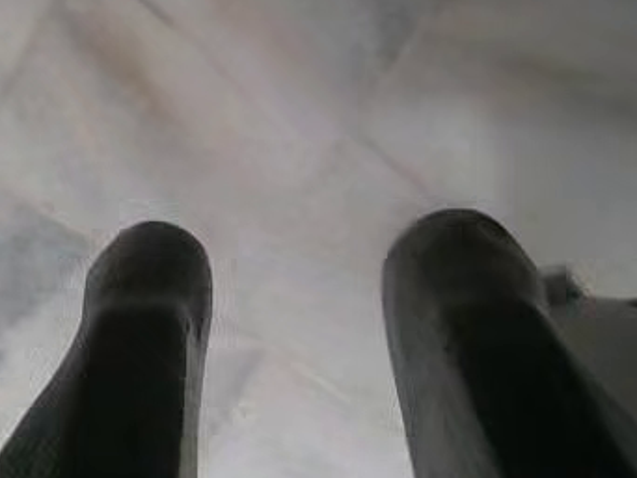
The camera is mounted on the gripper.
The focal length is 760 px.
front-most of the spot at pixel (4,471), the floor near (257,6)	The spot at pixel (4,471).
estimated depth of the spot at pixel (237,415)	59.4 centimeters.
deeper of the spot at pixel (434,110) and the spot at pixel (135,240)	The spot at pixel (434,110).
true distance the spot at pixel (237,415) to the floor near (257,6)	31.4 centimeters.
